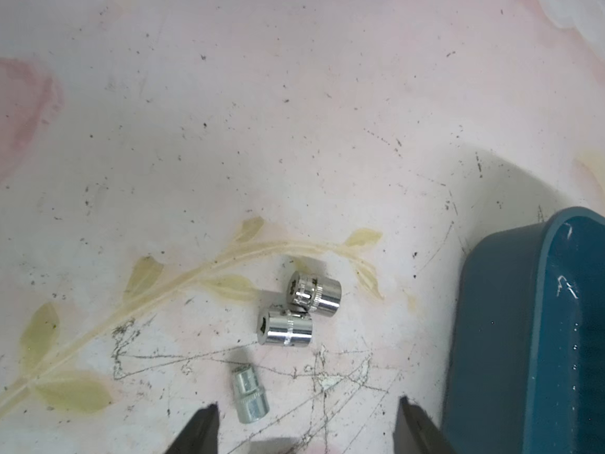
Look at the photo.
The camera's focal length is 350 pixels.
[request] Could you check which is nearer to the camera, the spot at 206,435 or the spot at 482,257?
[reply] The spot at 206,435.
[request] Tell me the distance between the camera and the spot at 483,283.
[reply] Roughly 237 millimetres.
[request] How far away from the viewer does the spot at 49,340 sit?
[reply] Roughly 153 millimetres.
